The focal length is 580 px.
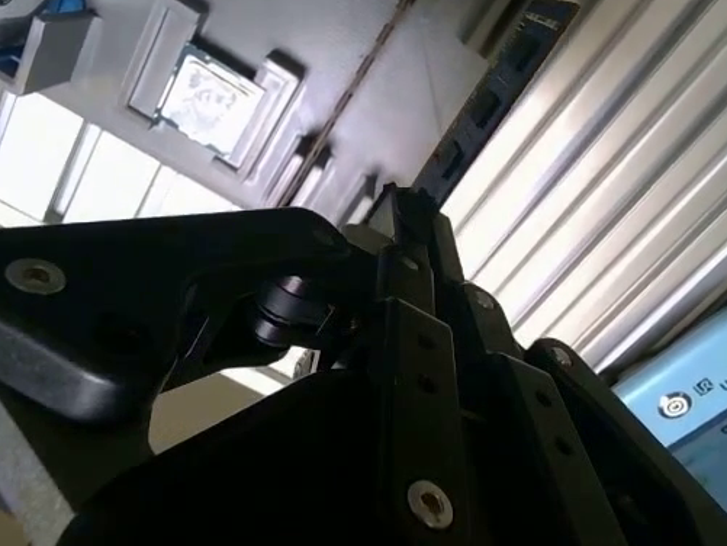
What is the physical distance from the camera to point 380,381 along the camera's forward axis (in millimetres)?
82

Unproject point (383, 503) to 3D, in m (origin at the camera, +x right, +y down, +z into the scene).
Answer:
(0.002, 0.024, 0.061)

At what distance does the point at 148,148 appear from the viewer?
274 millimetres

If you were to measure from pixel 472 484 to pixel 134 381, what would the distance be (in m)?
0.042

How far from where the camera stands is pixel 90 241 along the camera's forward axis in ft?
0.273

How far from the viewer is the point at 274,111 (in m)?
0.252

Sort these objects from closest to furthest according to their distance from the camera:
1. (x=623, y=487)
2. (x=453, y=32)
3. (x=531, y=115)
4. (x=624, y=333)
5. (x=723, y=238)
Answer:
(x=623, y=487)
(x=453, y=32)
(x=531, y=115)
(x=723, y=238)
(x=624, y=333)

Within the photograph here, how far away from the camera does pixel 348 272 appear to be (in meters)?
0.111

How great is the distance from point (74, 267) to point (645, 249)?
28.0cm

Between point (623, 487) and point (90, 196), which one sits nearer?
point (623, 487)

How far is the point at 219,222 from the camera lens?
0.100 m

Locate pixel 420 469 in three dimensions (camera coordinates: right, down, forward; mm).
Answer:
(7, 23, 67)

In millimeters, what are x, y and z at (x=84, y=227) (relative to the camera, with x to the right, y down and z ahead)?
(-40, -7, 85)

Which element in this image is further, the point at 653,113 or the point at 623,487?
the point at 653,113

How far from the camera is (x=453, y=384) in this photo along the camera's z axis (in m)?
0.086

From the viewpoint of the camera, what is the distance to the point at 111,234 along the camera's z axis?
0.086 meters

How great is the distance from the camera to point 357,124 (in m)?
0.261

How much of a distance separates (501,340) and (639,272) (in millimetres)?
221

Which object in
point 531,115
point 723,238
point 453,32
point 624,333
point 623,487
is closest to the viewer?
point 623,487

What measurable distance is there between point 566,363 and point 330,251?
0.168ft

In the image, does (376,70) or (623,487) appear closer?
(623,487)

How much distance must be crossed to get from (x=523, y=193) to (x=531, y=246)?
3.0cm

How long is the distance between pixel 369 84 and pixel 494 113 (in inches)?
4.79
